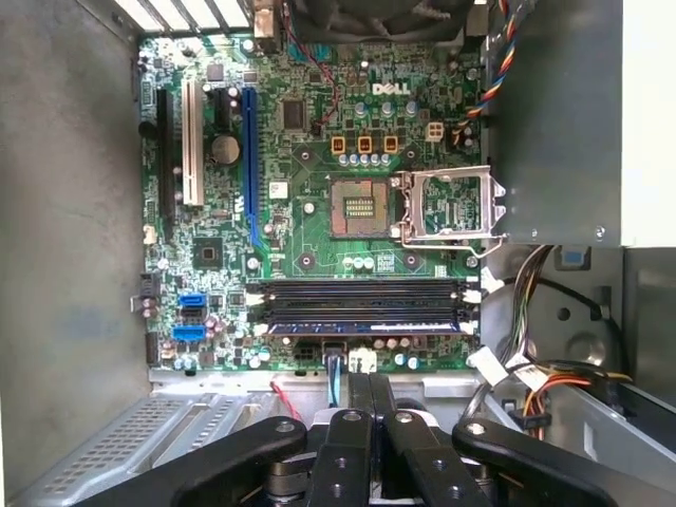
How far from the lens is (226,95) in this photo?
29.1cm

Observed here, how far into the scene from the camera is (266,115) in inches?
11.84

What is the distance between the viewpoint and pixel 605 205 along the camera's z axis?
0.165 metres

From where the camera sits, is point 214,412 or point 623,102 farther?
point 214,412

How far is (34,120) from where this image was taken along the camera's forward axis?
20.9 centimetres

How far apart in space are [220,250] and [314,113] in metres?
0.120

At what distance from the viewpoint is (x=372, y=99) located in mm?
297

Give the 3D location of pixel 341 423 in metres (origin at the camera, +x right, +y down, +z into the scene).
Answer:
(0.001, 0.044, 0.112)

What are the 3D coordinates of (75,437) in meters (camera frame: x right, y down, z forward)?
(-0.150, 0.103, 0.236)

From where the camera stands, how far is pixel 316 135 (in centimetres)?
29.6

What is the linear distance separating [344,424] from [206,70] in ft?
0.914

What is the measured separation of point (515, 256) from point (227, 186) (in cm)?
21.8

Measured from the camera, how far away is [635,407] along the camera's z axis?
241 millimetres

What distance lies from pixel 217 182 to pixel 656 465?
0.990ft

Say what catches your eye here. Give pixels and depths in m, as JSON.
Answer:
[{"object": "ram", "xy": [364, 320], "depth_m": 0.299}, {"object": "silver processor socket", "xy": [448, 206], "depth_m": 0.298}, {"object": "green motherboard", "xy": [306, 210], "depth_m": 0.300}]

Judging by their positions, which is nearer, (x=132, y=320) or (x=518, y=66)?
(x=518, y=66)

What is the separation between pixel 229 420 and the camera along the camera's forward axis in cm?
26.8

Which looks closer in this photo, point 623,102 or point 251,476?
point 251,476
